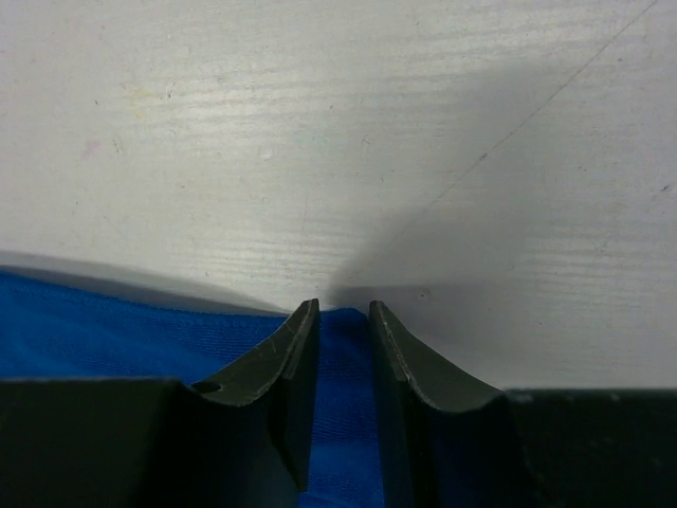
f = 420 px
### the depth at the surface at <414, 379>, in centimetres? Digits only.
8.0

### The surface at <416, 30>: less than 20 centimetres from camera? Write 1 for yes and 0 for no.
1

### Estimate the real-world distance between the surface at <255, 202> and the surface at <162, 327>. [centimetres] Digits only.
7.2

